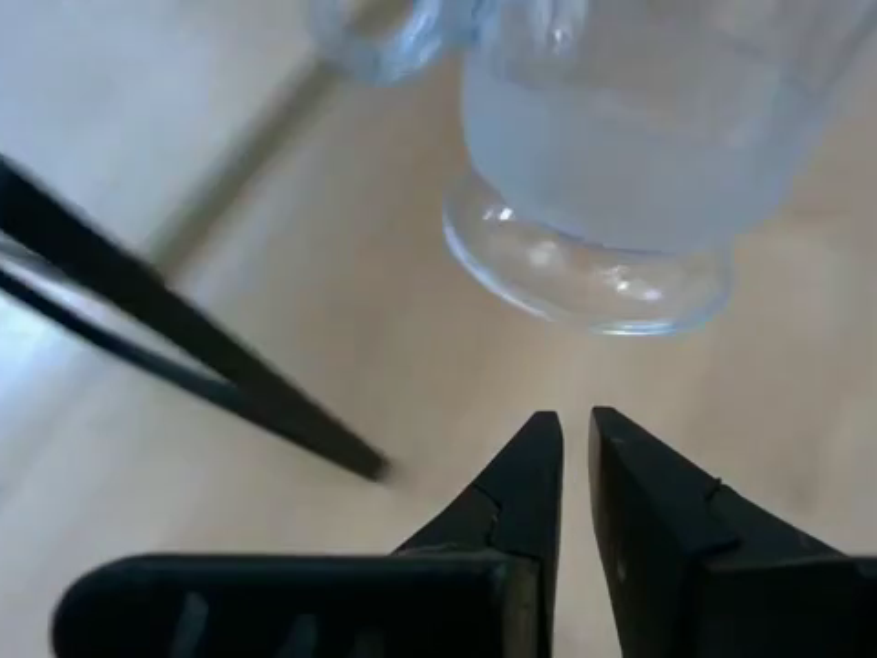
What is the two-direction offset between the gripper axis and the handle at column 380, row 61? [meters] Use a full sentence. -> The in-plane displacement from the gripper axis to the handle at column 380, row 61 amounts to 0.094 meters to the left and 0.093 meters up.
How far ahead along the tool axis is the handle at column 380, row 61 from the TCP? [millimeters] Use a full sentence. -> The handle at column 380, row 61 lies ahead of the gripper tips, along the gripper axis, by 332 millimeters.
